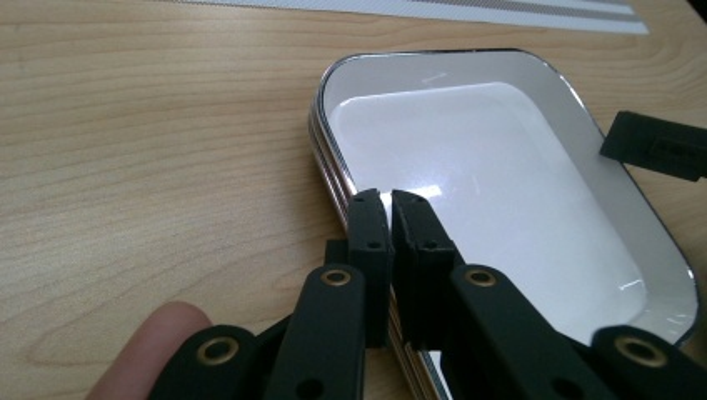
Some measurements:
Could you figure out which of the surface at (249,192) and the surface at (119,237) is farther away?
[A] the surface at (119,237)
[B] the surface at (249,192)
B
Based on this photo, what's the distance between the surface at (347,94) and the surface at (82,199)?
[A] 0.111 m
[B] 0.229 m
A
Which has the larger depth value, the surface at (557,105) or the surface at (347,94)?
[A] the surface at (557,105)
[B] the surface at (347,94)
A
